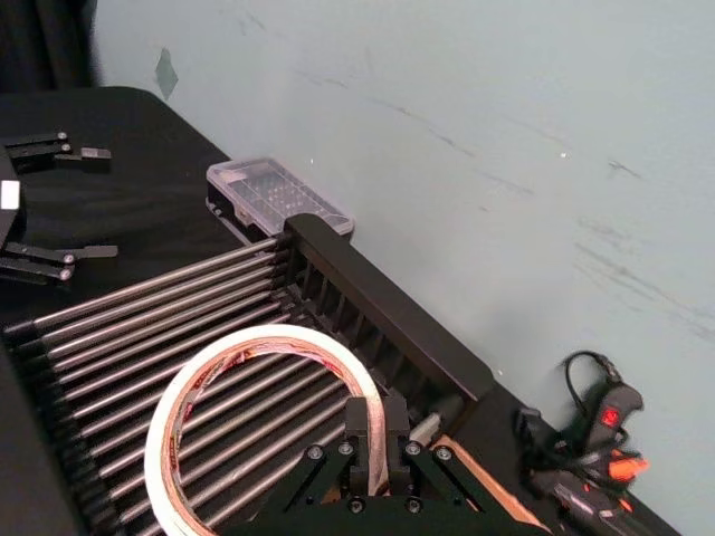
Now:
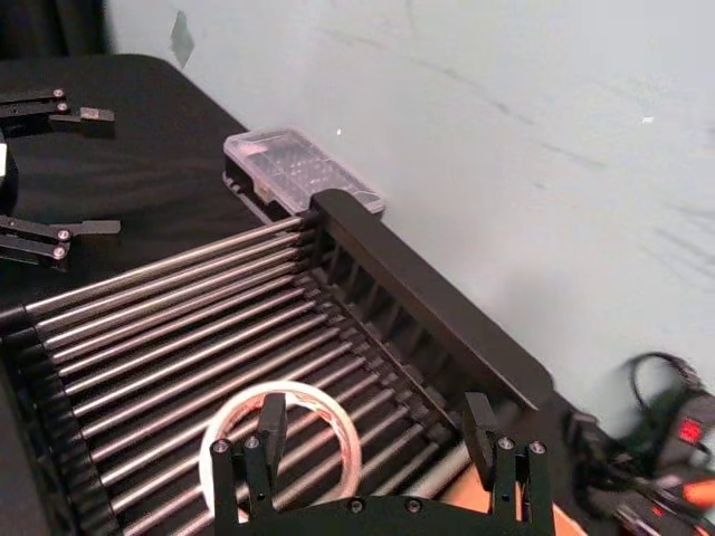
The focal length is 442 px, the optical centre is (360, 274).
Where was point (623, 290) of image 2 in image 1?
[556, 298]
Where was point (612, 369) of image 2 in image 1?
[551, 368]
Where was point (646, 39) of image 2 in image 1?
[557, 91]
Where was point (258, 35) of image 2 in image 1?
[238, 72]
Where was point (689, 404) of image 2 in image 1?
[610, 394]
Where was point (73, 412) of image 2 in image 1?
[73, 415]
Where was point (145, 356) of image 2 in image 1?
[137, 365]
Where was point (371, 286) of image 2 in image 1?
[339, 299]
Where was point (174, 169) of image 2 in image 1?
[160, 195]
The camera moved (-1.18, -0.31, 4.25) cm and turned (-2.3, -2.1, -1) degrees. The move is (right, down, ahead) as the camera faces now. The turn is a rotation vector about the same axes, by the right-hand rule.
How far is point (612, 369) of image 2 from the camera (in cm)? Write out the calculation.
Same point in image 1: (551, 368)
Lens distortion: small
Corrected for the turn = (551, 368) rotated by (2.3, 2.1, 1) degrees = (567, 354)
Parallax in x = 567 - 612 = -45 px
Pixels from centre = 567 - 360 = 207 px
Depth = (focal length · move right - pixels from centre · move ahead) / parallax = (442 · (-1.18) - 207 · 4.25) / (-45) = (-521.56 - 879.75) / (-45) = -1401.31 / (-45) = 31.1 cm
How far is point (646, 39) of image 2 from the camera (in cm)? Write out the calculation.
Same point in image 1: (557, 91)
Lens distortion: small
Corrected for the turn = (557, 91) rotated by (2.3, 2.1, 1) degrees = (584, 70)
Parallax in x = 584 - 646 = -62 px
Pixels from centre = 584 - 360 = 224 px
Depth = (focal length · move right - pixels from centre · move ahead) / parallax = (442 · (-1.18) - 224 · 4.25) / (-62) = (-521.56 - 952) / (-62) = -1473.56 / (-62) = 23.8 cm
